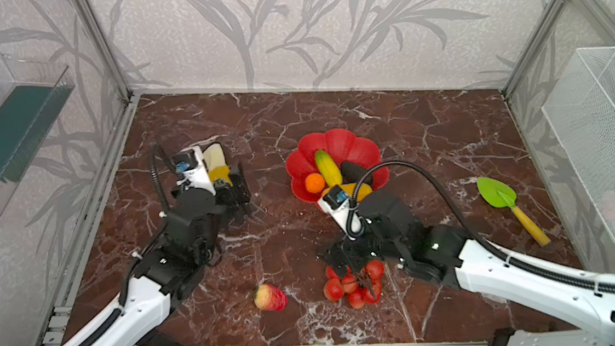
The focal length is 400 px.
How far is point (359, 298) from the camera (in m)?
0.822
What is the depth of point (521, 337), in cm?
63.4
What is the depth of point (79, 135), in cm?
103.7
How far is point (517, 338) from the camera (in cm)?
64.3
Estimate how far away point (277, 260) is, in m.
0.909
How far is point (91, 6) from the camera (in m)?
1.025
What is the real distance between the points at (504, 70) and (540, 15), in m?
0.197
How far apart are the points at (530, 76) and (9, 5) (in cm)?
131.3
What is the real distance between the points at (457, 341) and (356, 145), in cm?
49.1
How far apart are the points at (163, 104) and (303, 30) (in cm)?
47.6
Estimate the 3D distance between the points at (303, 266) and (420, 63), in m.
0.694
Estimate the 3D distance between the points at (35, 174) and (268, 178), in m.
0.519
